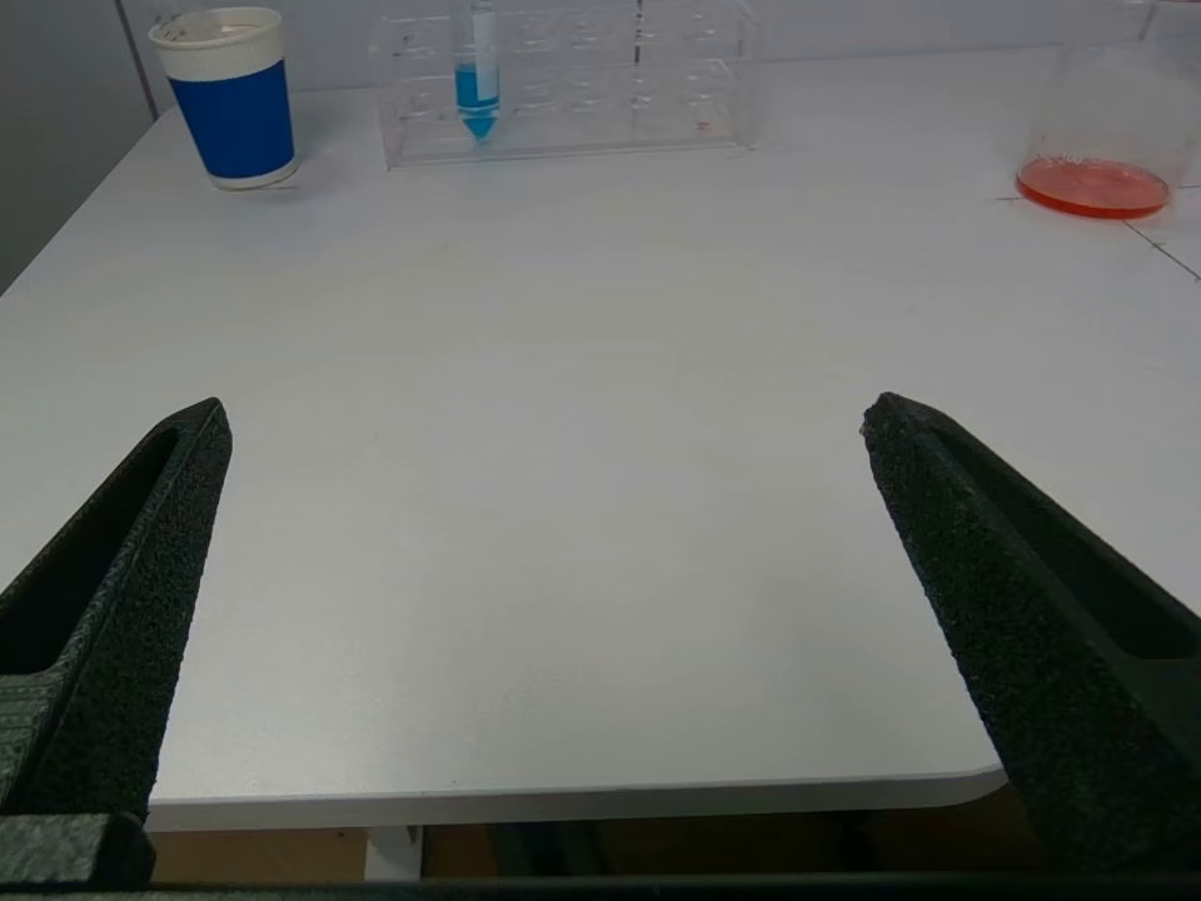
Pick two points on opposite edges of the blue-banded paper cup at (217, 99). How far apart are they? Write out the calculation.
Real span ~ 6.8 cm
Edge pixels: (176, 104), (288, 92)
Span in pixels = sqrt((288 - 176)**2 + (104 - 92)**2) = 113 px
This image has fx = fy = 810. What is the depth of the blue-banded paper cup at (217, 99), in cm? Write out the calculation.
Distance = focal length * real span / span in pixels = 810 * 6.8 / 113 = 48.7 cm
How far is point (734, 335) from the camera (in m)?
0.357
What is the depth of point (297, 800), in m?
0.215
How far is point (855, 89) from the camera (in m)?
0.577
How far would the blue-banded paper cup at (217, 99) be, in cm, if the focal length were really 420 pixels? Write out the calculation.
Distance = focal length * real span / span in pixels = 420 * 6.8 / 113 = 25.3 cm
